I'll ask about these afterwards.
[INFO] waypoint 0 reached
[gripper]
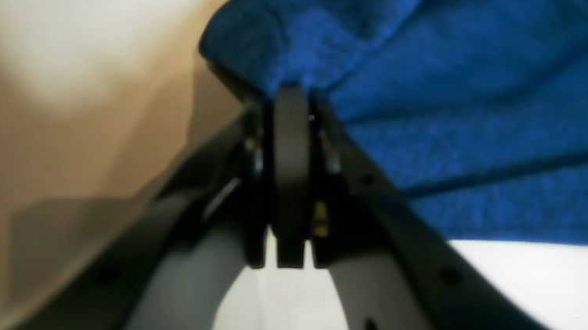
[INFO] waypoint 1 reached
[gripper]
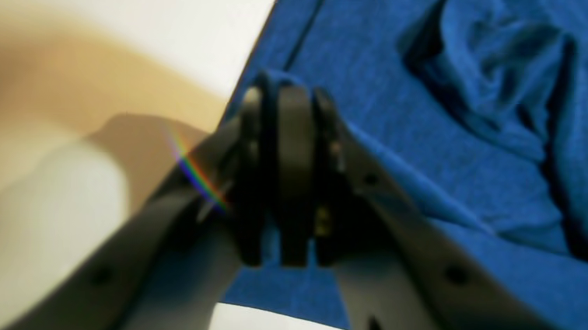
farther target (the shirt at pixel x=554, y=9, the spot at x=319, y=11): The shirt at pixel x=554, y=9
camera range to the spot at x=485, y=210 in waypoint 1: 24.4 cm
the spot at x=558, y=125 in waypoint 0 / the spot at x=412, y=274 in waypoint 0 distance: 11.8 cm
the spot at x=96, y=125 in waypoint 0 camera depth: 15.9 cm
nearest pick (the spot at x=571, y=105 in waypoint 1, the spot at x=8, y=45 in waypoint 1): The spot at x=8, y=45 in waypoint 1
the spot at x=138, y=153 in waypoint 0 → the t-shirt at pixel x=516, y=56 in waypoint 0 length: 14.3 cm
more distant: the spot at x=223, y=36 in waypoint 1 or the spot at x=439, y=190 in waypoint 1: The spot at x=439, y=190 in waypoint 1
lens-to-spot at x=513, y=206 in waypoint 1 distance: 25.2 cm
